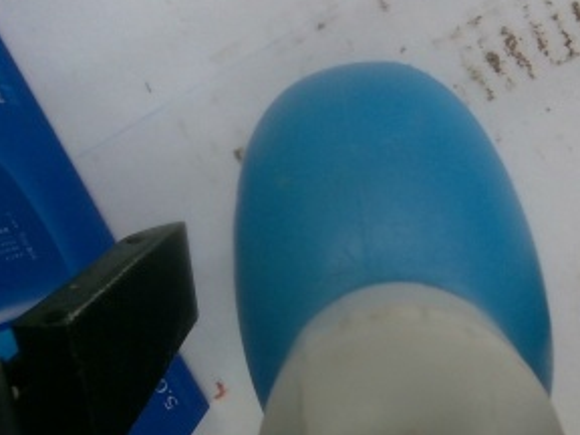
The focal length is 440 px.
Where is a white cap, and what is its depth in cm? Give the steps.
Location: (407, 391)
Edges: (278, 376), (534, 376)
Apparent span = 534 − 278 = 256 px
Real span ≈ 2.4 cm
Distance = focal length × real span / apparent span = 440 × 2.4 / 256 = 4.1 cm
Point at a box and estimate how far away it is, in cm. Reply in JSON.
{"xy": [13, 228], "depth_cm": 17.7}
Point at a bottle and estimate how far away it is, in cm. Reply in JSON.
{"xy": [395, 325], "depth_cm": 4.7}
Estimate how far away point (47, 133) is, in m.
0.221
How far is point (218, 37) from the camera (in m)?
0.217
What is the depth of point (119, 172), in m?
0.232
